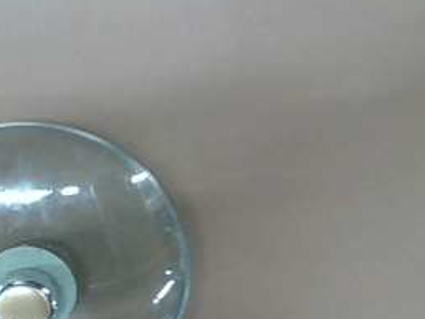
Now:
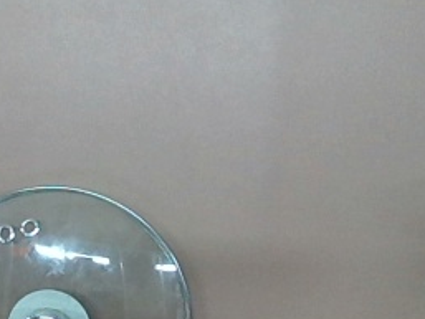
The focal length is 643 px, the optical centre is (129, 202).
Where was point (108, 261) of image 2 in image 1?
[74, 196]
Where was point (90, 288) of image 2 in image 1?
[62, 228]
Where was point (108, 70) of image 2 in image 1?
out of view
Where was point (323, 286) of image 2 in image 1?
[324, 164]
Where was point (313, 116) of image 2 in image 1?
out of view
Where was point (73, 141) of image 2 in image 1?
out of view
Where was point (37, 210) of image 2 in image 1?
out of view
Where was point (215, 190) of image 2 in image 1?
[179, 84]
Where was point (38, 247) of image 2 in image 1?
out of view
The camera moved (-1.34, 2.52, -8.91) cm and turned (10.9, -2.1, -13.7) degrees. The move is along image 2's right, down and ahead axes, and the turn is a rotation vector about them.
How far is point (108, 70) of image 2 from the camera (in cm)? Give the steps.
Match in image 1: out of view, so can't triangulate
Depth ≈ 54.0 cm
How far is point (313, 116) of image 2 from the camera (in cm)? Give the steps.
Match in image 1: out of view, so can't triangulate
Depth ≈ 54.0 cm
